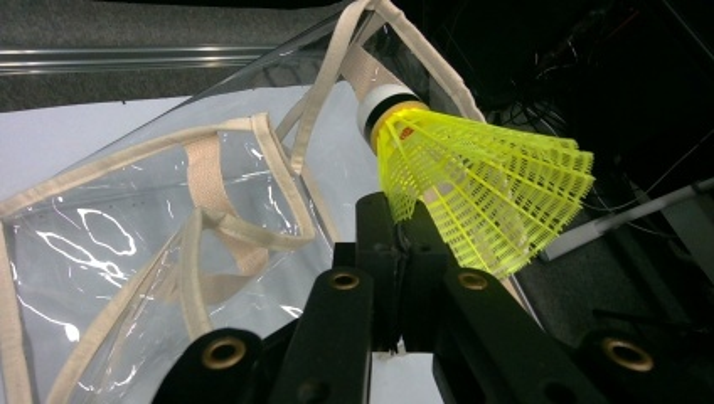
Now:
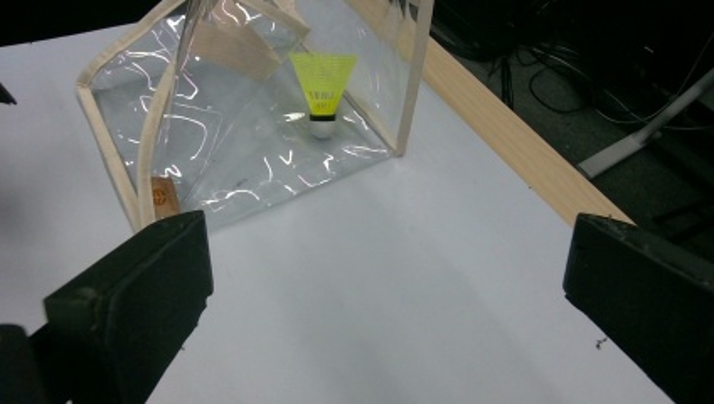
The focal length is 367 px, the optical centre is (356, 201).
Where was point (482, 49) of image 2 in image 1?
[479, 99]
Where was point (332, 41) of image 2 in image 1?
[336, 166]
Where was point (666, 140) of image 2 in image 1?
[621, 231]
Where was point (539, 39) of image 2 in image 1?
[535, 99]
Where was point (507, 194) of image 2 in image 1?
out of view
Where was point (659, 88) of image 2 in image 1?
[628, 179]
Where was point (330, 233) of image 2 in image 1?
out of view
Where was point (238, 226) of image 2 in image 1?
out of view
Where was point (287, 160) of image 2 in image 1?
hidden
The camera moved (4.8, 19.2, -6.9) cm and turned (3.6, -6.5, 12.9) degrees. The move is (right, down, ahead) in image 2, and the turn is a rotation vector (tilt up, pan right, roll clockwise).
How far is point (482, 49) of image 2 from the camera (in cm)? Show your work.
Same point in image 1: (479, 99)
Lens distortion: small
Without the rotation = (479, 99) rotated by (-3.6, 6.5, -12.9) degrees = (500, 90)
Shift in y = 90 − 49 = 41 px
Pixels from centre = 90 − 201 = -111 px
Depth = (focal length × move down − pixels from centre × move ahead) ÷ shift = (367 × 19.2 − (-111) × (-6.9)) ÷ 41 = (7046.4 − 765.9) ÷ 41 = 6280.5 ÷ 41 = 153.2 cm
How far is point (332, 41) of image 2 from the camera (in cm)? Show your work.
Same point in image 1: (336, 166)
Lens distortion: small
Without the rotation = (336, 166) rotated by (-3.6, 6.5, -12.9) degrees = (373, 190)
Shift in y = 190 − 41 = 149 px
Pixels from centre = 190 − 201 = -11 px
Depth = (focal length × move down − pixels from centre × move ahead) ÷ shift = (367 × 19.2 − (-11) × (-6.9)) ÷ 149 = (7046.4 − 75.9) ÷ 149 = 6970.5 ÷ 149 = 46.8 cm
